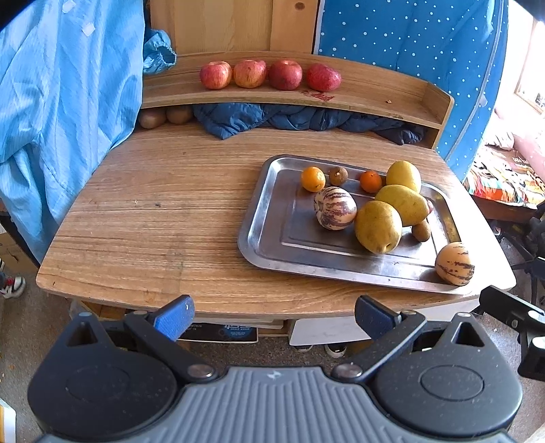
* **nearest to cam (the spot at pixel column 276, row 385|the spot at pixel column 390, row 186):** spot at pixel column 276, row 385
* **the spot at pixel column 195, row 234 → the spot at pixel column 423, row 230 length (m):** 0.28
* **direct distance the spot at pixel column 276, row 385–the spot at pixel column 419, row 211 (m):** 0.29
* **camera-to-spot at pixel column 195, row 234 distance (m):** 0.29
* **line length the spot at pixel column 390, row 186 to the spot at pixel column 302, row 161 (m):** 0.14
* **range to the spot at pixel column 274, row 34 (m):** 0.40
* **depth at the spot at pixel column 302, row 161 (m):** 0.37
